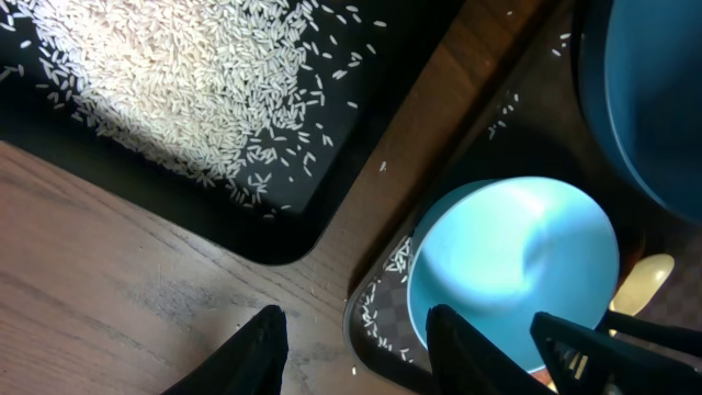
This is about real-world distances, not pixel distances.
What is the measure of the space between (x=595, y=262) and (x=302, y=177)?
0.578 feet

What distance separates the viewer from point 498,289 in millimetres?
241

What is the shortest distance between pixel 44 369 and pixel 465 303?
0.28 meters

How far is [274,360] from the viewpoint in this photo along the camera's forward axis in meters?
0.09

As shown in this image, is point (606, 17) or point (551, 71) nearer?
point (606, 17)

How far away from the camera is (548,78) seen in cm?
21.1

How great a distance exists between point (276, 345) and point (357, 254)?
144 mm

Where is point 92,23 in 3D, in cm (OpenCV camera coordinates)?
(-13.4, -9.0, 18.1)

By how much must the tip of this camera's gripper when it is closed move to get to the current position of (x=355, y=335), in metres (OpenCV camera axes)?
(0.002, 0.058, 0.144)

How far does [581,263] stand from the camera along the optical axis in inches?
8.24

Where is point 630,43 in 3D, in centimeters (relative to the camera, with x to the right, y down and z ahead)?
(16.4, -9.2, 21.0)

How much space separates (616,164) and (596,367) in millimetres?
105

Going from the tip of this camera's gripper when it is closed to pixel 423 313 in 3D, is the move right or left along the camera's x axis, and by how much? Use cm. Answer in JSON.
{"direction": "right", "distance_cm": 4.2}

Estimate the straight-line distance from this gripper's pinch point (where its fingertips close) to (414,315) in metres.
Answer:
0.11

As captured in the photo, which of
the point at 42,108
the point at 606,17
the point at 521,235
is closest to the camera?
the point at 606,17

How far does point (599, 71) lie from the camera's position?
17.1cm

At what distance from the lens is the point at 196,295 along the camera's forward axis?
22.9 cm

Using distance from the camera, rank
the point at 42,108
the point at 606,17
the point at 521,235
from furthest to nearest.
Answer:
1. the point at 521,235
2. the point at 42,108
3. the point at 606,17

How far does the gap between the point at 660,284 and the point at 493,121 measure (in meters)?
0.17

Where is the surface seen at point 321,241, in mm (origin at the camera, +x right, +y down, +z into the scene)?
(-20, 28, 228)

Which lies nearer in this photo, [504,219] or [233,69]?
[233,69]

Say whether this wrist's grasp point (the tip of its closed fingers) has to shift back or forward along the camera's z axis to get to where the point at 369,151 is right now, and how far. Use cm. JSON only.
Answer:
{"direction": "forward", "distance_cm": 8.8}

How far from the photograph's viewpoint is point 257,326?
8.0 cm

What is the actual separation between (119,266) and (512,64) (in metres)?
0.27

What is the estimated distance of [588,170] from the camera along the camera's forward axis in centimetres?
22.9

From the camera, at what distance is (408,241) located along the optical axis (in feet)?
0.75

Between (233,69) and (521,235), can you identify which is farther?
(521,235)
